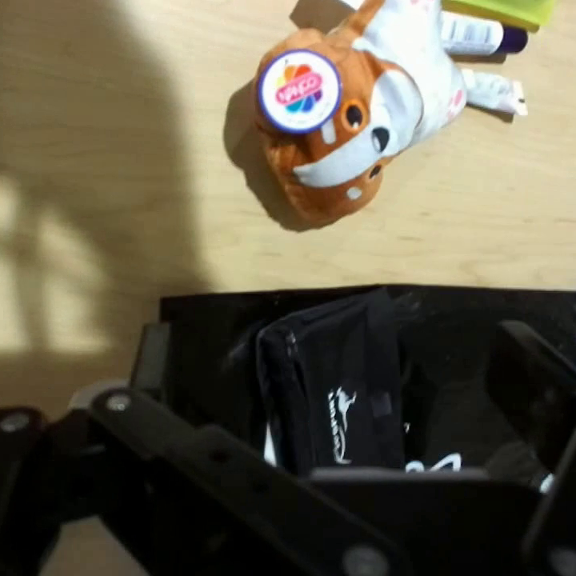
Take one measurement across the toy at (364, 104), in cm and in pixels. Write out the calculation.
True span ~ 11.6 cm
Edges: (264, 149), (454, 64)
Apparent span = sqrt((454 - 264)**2 + (149 - 64)**2) = 208 px
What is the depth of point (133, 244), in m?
0.333
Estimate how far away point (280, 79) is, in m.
0.281
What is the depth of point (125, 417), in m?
0.111
